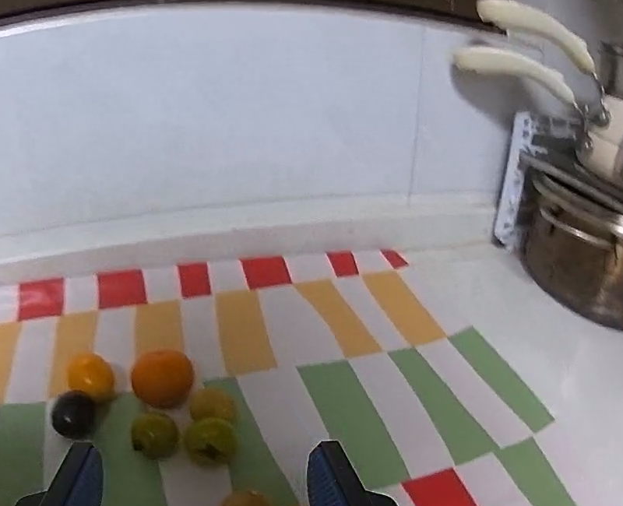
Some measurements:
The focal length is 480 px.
(1) Any worktop in view?
Solution: yes
